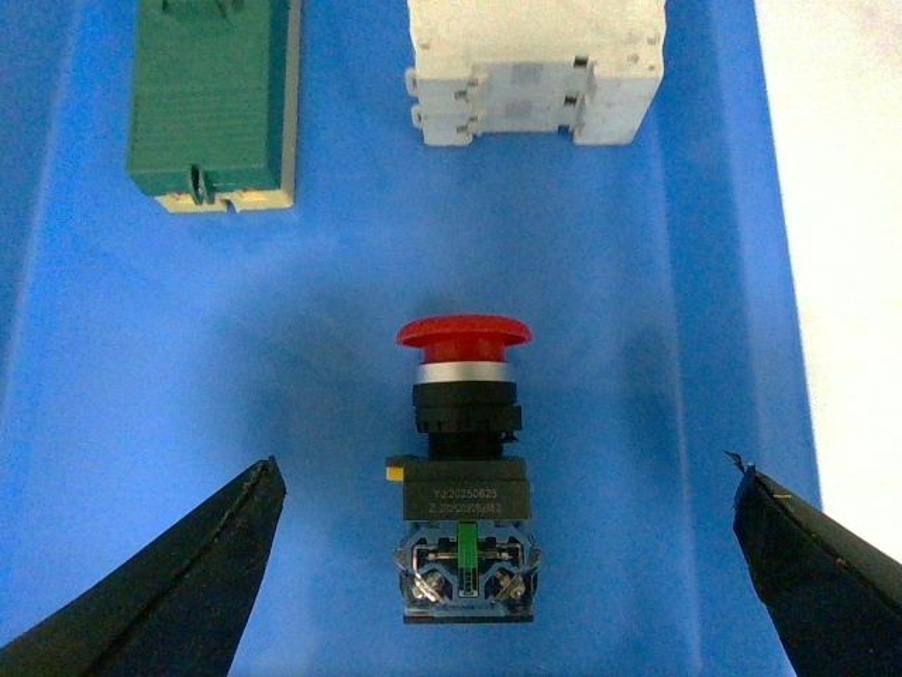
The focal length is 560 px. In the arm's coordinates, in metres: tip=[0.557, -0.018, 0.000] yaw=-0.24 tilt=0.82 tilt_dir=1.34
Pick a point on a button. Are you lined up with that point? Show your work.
Button: pixel (462, 485)
Where the gripper would land if lowered vertically: (484, 480)
Offset right in the picture ≈ -0.006 m
Offset up in the picture ≈ -0.001 m
Picture right, in the arm's axes = (cos(yaw), sin(yaw)) = (cos(-0.24), sin(-0.24)) = (0.971, -0.238)
Picture up, in the arm's axes = (-sin(yaw), cos(yaw)) = (0.238, 0.971)
Move = offset right · picture right + offset up · picture up = -0.006 · (0.971, -0.238) + (-0.001) · (0.238, 0.971) = (-0.006, 0.000) m
Target = tip + move = (0.557, -0.018) + (-0.006, 0.000) = (0.551, -0.018) m
Distance to move = √((-0.006)² + 0.000²) = 0.006 m
Lined up (within 0.02 m)? 0.006 < 0.02, so yes
